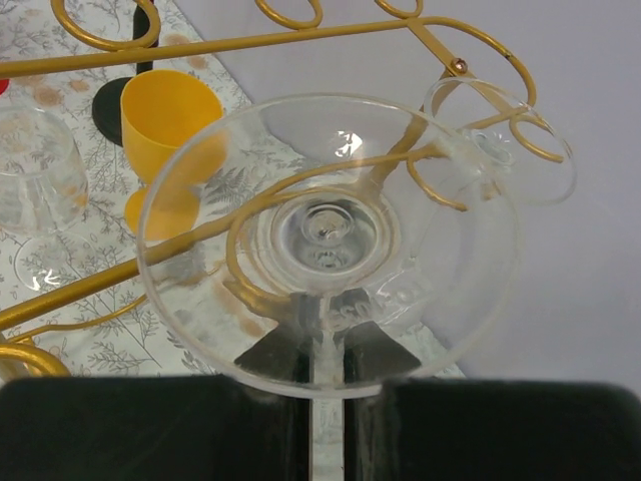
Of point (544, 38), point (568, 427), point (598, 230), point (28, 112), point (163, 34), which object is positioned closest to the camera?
point (568, 427)

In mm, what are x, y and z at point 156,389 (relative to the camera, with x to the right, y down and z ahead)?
(-13, 12, 34)

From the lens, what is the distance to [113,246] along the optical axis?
1.488ft

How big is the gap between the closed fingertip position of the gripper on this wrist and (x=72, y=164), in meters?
0.24

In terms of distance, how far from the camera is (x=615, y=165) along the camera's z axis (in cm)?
32.3

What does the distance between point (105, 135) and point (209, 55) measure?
0.711 feet

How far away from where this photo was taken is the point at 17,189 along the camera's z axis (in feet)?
0.92

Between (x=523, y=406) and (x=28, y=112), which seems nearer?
(x=523, y=406)

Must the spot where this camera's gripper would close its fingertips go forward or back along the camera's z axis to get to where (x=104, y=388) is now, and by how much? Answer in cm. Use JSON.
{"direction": "back", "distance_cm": 11.5}

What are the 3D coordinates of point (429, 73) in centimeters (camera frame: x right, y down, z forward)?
(10.2, -15.7, 40.6)

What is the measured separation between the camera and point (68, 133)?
299 mm

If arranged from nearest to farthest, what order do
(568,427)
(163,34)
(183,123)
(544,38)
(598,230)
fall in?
(568,427)
(544,38)
(598,230)
(183,123)
(163,34)

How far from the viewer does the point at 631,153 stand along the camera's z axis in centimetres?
31.2

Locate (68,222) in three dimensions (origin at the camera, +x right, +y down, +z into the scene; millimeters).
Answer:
(-191, -13, 331)

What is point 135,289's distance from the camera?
44.1cm

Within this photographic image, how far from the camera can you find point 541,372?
45.4 centimetres

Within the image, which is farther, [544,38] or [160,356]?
[160,356]

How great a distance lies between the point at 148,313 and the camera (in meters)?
0.43

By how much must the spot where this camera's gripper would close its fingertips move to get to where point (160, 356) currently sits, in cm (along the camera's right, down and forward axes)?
(-15.7, 9.1, 26.9)

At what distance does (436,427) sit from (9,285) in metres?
0.47

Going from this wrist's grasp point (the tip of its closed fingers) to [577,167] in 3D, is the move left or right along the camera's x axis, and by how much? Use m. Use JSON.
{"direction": "right", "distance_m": 0.205}

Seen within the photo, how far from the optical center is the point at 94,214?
1.515 feet

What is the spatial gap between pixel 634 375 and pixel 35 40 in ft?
2.47

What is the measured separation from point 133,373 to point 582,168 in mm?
429

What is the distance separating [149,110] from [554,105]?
340mm

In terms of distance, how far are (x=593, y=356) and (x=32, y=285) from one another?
534mm

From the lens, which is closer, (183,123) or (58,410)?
(58,410)
